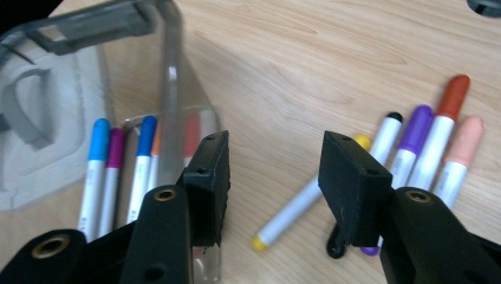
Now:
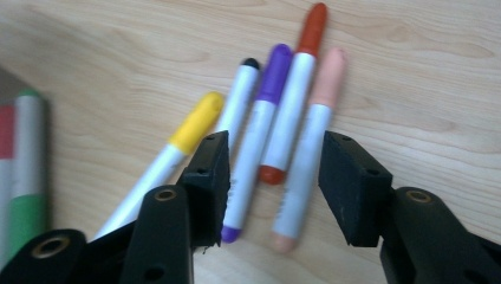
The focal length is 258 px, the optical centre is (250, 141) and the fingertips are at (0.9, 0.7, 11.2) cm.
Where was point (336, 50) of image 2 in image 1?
[476, 119]
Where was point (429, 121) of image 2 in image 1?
out of view
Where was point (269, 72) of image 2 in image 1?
[413, 128]
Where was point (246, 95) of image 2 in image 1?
[390, 142]
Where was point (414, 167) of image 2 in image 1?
out of view
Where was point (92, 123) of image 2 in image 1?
[252, 138]
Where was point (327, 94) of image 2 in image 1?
[464, 155]
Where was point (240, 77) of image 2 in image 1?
[386, 127]
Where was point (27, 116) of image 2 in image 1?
[208, 126]
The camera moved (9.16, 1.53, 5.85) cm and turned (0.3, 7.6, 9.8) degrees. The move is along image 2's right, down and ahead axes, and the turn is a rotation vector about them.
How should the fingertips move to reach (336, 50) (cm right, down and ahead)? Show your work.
In image 1: (476, 119)
Lens distortion: small
Corrected for the turn = (476, 119) rotated by (-0.3, -7.6, -9.8) degrees = (416, 91)
Parallax in x = 416 - 336 = 80 px
Pixels from centre = 416 - 250 = 166 px
Depth = (focal length · move right - pixels from centre · move ahead) / parallax = (258 · 9.16 - 166 · 5.85) / 80 = (2363.28 - 971.1) / 80 = 1392.18 / 80 = 17.4 cm
Right of the camera = (x - centre x) · depth / focal length = (336 - 250) · 17.4 / 258 = 5.8 cm
Down from the camera = (y - centre y) · depth / focal length = (50 - 141) · 17.4 / 258 = -6.1 cm
From the fingertips = (right, down, depth) - fingertips = (5.8, -6.1, 17.4) - (0.9, 0.7, 11.2) = (4.9, -6.8, 6.2) cm
If I closed now, would that point be between the fingertips? no
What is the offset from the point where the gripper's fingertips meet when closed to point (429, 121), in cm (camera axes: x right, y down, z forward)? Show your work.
In image 1: out of view, so can't triangulate
Depth by eye ≈ 16.1 cm
Right of the camera = (x - centre x) · depth / focal length = (429 - 250) · 16.1 / 258 = 11.2 cm
Down from the camera = (y - centre y) · depth / focal length = (121 - 141) · 16.1 / 258 = -1.2 cm
From the fingertips = (right, down, depth) - fingertips = (11.2, -1.2, 16.1) - (0.9, 0.7, 11.2) = (10.3, -1.9, 4.9) cm
If I closed now, would that point be between the fingertips? no
